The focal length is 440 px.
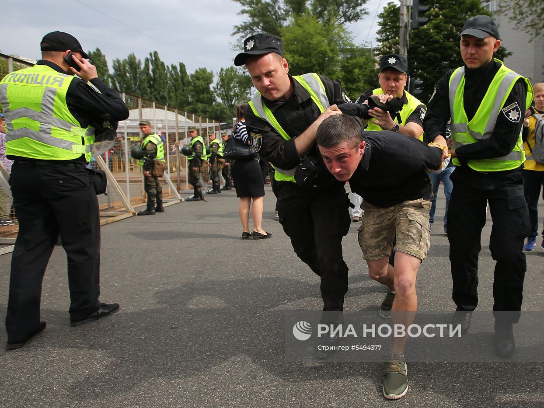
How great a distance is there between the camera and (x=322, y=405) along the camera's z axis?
2232 millimetres

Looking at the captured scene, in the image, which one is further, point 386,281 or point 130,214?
point 130,214

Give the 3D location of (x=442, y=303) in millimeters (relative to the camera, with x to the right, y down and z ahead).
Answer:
(1415, 826, 3597)

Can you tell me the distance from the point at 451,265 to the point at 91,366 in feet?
8.05

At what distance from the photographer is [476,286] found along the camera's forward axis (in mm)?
3039

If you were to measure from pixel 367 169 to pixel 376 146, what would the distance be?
0.14m

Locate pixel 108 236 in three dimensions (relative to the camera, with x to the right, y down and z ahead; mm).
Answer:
(-2550, 512, 6941)

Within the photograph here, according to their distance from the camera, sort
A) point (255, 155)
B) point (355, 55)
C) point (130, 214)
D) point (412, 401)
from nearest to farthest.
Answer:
1. point (412, 401)
2. point (255, 155)
3. point (130, 214)
4. point (355, 55)

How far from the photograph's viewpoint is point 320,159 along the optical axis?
2.54 m

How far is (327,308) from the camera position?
2.83m

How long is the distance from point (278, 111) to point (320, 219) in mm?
739

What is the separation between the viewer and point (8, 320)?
120 inches

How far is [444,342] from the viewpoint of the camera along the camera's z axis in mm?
2913

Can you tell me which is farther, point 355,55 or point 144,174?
point 355,55

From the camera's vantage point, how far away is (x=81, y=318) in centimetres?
338

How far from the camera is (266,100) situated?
281 centimetres

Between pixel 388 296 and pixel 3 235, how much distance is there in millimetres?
5725

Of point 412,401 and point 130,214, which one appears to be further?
point 130,214

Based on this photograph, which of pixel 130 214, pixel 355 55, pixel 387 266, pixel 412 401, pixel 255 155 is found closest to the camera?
pixel 412 401

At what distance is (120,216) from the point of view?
348 inches

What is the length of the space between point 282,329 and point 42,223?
1.89m

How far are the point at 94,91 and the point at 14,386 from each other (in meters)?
1.96

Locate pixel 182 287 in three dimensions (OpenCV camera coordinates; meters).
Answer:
(-0.87, 0.81, 4.31)
